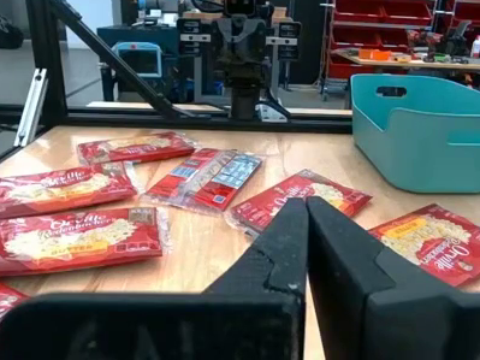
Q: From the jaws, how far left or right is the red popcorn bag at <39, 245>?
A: 223 mm left.
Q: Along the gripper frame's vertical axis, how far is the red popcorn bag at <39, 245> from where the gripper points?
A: It's 160 mm down in the gripper's frame.
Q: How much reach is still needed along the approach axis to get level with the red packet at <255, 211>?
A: About 297 mm along the axis.
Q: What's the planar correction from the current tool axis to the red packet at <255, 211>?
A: 21 mm left and 173 mm down, roughly.
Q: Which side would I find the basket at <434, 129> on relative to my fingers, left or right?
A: Right, judging by the image.
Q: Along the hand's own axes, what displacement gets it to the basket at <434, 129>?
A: Shift 201 mm right, 96 mm down and 364 mm forward.
